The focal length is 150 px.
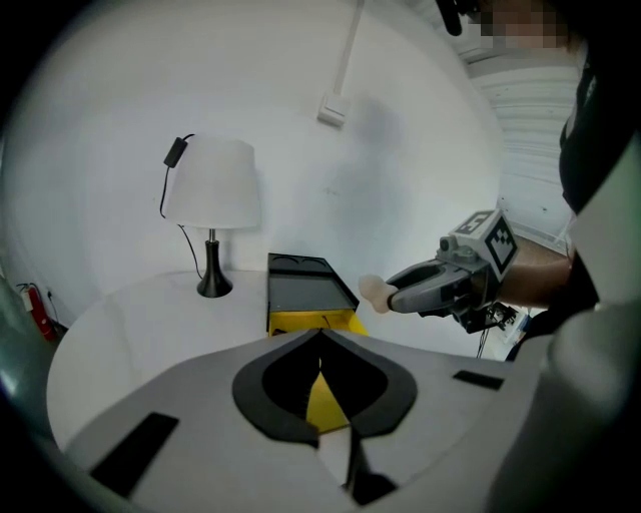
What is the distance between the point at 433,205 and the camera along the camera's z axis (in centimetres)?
68.3

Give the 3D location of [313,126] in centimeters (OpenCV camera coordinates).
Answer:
(-1.7, -41.1, 39.9)

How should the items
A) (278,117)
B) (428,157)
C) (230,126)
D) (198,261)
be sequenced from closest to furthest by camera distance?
(230,126) → (278,117) → (198,261) → (428,157)

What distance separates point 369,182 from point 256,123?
43.3 cm

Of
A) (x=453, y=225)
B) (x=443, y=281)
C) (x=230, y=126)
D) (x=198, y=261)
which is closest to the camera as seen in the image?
(x=443, y=281)

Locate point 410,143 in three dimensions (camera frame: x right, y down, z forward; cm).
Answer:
(39.7, -48.7, 51.5)

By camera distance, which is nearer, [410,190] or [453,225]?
[410,190]

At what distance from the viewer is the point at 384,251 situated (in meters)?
0.676

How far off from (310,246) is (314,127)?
40.8 centimetres

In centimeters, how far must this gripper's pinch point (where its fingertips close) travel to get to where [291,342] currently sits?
3.3

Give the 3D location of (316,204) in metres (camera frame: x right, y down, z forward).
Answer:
(-0.008, -0.171, 0.502)

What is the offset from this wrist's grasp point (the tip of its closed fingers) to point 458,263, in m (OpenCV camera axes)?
(0.173, -0.043, 0.047)

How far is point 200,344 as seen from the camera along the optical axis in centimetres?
21.4

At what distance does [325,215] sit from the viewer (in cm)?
52.5

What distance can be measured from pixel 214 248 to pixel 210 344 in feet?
0.724

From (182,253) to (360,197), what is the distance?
0.663m

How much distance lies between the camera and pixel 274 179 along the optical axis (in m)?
0.431

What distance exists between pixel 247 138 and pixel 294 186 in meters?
0.209

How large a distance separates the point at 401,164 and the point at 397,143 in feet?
0.295

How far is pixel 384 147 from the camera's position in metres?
0.492

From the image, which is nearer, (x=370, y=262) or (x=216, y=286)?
(x=216, y=286)

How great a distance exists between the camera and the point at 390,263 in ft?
2.350

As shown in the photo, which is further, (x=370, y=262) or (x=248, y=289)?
(x=370, y=262)

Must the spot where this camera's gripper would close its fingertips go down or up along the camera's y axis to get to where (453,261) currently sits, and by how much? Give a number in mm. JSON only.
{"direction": "up", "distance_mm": 45}

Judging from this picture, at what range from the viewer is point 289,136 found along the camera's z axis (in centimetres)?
39.3

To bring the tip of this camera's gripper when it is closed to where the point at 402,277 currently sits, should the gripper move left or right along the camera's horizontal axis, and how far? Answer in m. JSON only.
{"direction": "right", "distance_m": 0.119}

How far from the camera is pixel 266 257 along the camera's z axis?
0.510 meters
